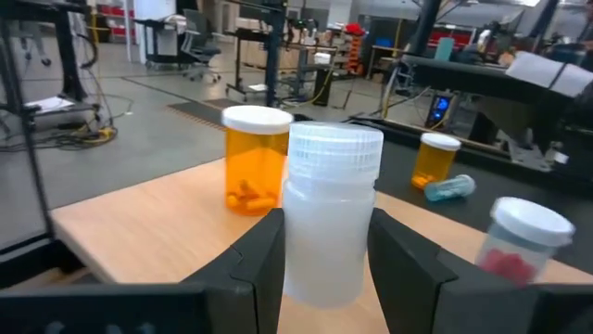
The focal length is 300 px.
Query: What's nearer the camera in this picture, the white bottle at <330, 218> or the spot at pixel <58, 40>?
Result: The white bottle at <330, 218>.
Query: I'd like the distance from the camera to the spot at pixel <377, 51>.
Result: 624.0cm.
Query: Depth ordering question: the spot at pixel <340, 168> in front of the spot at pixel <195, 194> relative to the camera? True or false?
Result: True.
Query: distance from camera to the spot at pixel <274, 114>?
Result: 19.9cm.
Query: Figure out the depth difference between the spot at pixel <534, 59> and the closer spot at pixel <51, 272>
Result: 49.9cm.
